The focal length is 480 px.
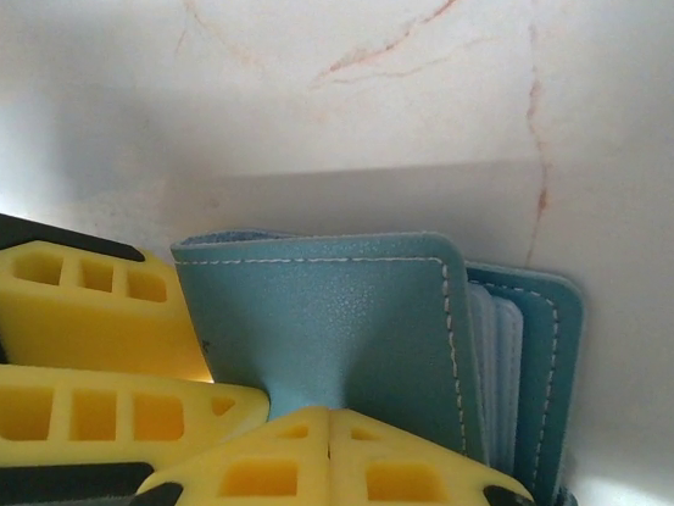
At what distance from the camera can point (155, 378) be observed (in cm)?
9.7

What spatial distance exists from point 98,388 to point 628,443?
0.312 ft

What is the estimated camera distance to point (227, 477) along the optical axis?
0.067m

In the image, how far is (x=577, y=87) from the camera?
69 millimetres

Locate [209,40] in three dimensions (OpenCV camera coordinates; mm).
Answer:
(-28, -46, 102)

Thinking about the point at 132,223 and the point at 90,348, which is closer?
the point at 90,348

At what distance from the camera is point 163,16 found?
0.107 m

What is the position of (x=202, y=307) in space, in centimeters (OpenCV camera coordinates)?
(-3.0, 1.2, 10.7)

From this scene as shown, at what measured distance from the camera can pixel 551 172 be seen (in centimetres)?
7.5

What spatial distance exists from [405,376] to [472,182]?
3.5cm

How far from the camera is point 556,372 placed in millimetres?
80

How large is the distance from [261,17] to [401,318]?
64mm

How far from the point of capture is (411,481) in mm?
71

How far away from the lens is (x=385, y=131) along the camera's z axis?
0.088 m

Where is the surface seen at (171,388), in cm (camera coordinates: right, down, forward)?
(-3.4, 2.8, 9.7)

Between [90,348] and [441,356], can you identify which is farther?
[90,348]

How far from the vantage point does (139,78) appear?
0.118 metres

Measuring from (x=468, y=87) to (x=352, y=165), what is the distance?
26 millimetres

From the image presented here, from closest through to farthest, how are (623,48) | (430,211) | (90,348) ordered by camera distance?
(623,48), (430,211), (90,348)

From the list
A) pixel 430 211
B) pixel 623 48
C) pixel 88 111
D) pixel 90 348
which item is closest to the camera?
pixel 623 48

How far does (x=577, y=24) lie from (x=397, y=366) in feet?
0.192

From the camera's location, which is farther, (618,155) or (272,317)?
(272,317)

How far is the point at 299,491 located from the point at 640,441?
2.34 inches
